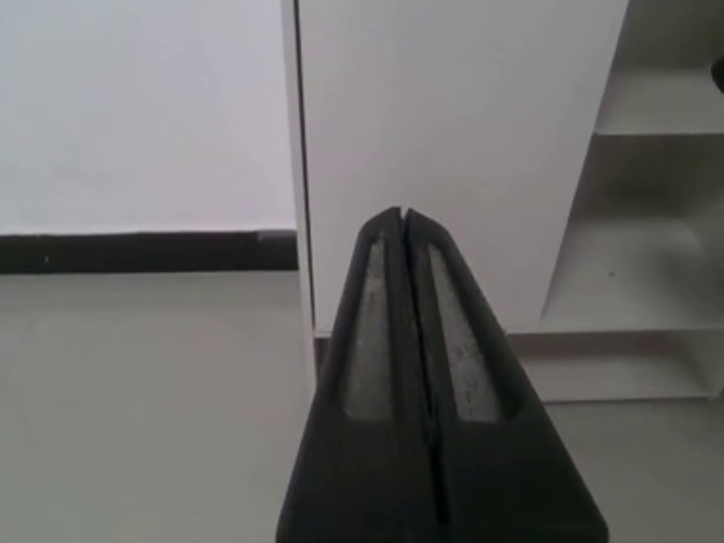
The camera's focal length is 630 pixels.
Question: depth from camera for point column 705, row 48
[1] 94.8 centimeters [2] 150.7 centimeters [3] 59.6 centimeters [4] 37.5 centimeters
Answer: 3

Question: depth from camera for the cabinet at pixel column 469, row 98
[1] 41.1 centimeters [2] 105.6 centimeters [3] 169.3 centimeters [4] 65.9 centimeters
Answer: 1

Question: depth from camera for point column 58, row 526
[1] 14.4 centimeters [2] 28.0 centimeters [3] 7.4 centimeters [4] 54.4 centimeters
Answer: 4

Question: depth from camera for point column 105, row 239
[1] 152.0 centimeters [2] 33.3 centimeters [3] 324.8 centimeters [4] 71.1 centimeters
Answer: 4

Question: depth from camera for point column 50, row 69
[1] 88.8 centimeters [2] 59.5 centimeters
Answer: 2

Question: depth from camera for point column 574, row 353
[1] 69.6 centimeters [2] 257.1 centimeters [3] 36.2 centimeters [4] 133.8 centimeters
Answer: 1

